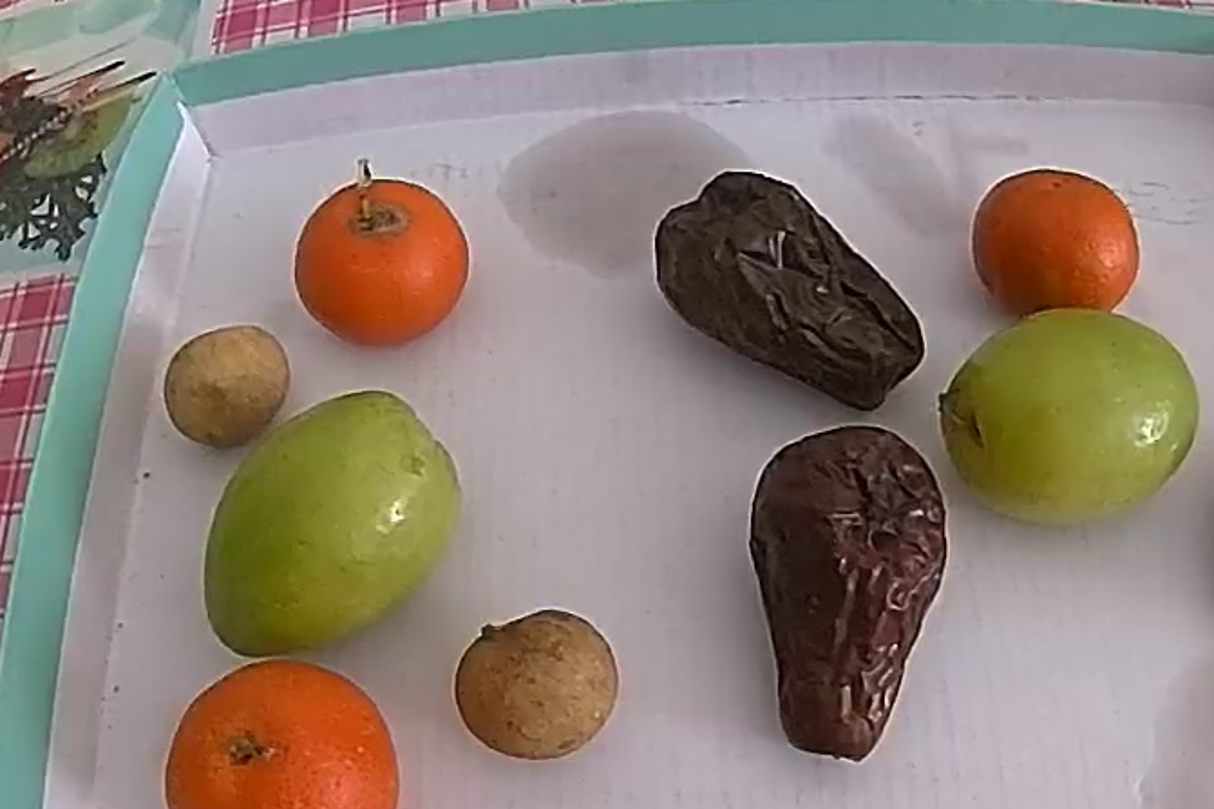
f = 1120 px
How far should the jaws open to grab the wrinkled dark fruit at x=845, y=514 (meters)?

0.029

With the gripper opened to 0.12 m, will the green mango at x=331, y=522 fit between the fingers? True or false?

True

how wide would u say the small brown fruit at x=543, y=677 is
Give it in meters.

0.027

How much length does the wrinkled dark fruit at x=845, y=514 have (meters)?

0.055

